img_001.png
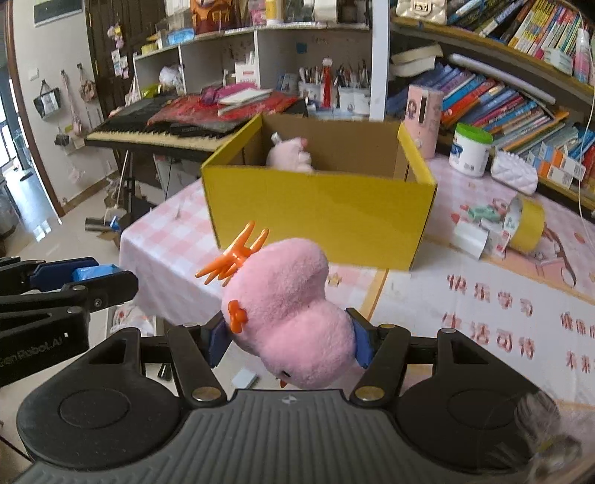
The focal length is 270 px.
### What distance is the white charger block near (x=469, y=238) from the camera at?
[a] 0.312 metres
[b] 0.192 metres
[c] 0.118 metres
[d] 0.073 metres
a

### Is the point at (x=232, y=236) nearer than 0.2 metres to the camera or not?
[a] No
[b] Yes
a

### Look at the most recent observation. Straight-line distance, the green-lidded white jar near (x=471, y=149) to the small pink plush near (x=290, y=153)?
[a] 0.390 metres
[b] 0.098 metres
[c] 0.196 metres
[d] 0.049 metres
a

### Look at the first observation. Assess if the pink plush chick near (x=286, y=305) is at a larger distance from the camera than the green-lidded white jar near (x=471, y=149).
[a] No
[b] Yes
a

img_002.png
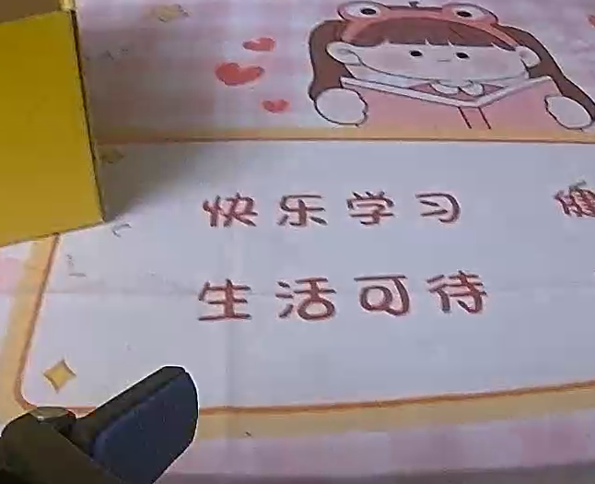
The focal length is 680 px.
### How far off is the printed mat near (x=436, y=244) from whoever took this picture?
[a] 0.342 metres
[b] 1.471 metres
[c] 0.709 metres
a

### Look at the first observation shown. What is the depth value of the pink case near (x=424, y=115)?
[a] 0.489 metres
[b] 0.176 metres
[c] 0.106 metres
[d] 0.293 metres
a

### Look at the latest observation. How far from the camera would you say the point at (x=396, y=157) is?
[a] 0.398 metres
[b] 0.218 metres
a

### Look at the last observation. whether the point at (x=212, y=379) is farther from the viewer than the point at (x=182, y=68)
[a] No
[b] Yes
a

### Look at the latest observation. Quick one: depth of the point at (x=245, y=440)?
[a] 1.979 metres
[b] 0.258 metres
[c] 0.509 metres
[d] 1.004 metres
b

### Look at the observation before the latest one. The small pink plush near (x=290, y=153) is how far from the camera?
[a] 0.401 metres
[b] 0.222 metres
a

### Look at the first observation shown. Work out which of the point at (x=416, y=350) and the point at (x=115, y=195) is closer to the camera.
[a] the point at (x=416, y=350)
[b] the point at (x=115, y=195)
a

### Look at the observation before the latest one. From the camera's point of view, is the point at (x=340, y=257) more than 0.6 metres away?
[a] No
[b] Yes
a

